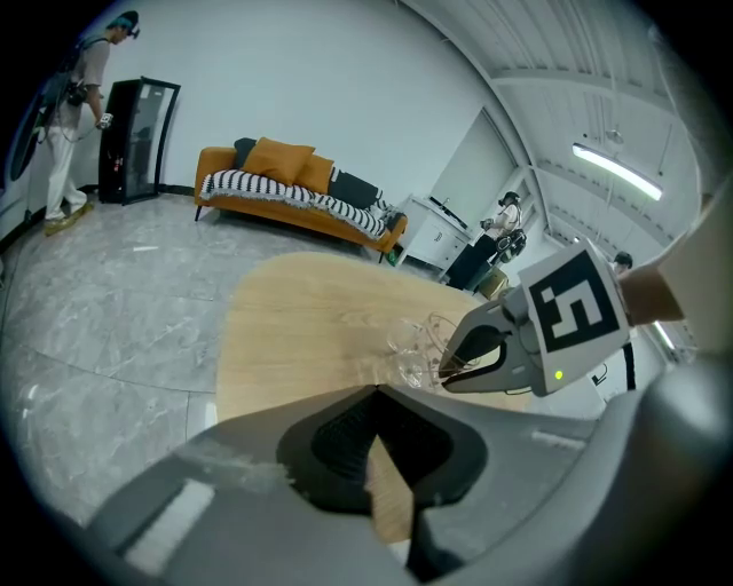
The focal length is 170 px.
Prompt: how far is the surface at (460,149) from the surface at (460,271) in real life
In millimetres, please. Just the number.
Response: 1704

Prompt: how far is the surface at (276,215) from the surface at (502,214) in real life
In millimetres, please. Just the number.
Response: 2040

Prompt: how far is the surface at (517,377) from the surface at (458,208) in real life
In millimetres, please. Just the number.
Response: 3036

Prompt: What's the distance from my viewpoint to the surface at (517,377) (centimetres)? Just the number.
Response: 11.6

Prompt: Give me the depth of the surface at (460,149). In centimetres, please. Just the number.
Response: 174.2

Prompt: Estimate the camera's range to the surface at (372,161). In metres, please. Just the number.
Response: 1.540

